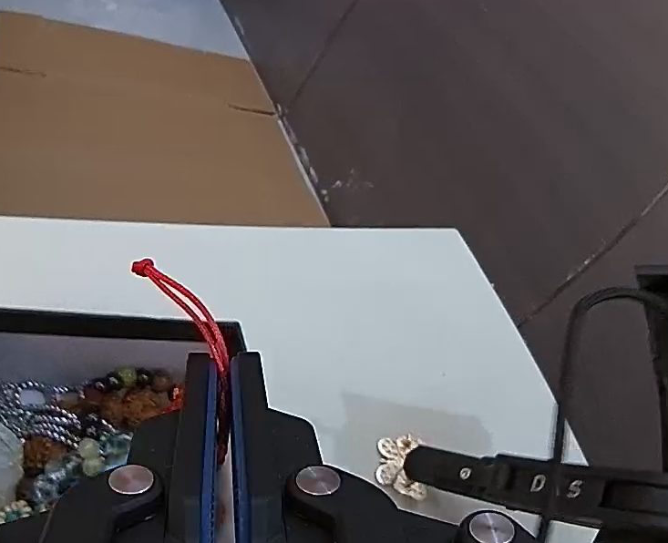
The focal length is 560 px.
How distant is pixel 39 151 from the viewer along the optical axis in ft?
2.758

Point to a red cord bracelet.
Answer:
(180, 299)

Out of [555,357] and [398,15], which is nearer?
[555,357]

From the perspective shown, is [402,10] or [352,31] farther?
[352,31]

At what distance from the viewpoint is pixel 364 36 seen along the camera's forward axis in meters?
1.077

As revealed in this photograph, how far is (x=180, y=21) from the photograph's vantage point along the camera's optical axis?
136.8 centimetres

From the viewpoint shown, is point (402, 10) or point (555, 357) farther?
point (402, 10)

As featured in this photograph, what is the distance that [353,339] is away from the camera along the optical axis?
331 mm

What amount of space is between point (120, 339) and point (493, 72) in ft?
2.659

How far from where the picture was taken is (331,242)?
14.70 inches

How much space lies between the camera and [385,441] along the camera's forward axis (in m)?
0.299

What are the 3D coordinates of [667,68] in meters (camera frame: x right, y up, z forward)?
(0.458, 0.248, 0.616)

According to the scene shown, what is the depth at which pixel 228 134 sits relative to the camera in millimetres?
1151

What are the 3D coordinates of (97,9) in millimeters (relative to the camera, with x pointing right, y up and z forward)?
(-573, 657, 1201)

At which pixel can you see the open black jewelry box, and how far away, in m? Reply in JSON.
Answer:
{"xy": [106, 320], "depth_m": 0.185}

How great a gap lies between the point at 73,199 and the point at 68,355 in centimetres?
72.9

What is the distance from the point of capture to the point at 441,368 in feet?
1.177

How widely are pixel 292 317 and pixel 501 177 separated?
24.25 inches

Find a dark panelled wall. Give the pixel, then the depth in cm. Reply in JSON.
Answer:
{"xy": [625, 1], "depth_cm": 65.2}

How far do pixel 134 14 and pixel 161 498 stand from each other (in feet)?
4.797
